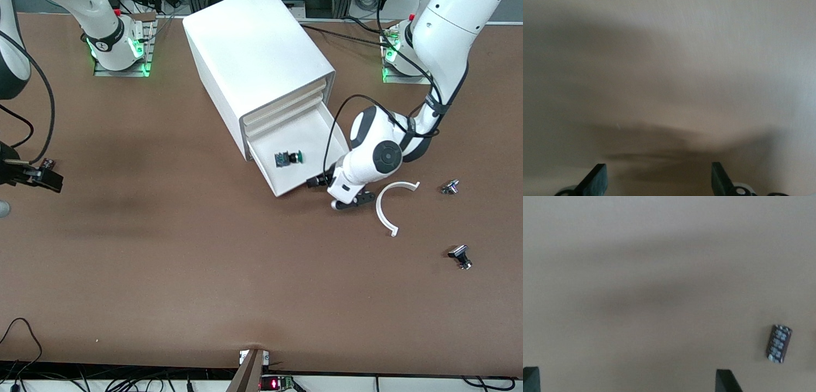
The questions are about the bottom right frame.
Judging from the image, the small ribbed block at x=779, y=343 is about 6.8cm long.
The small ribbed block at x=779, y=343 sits 52.3cm from the camera.
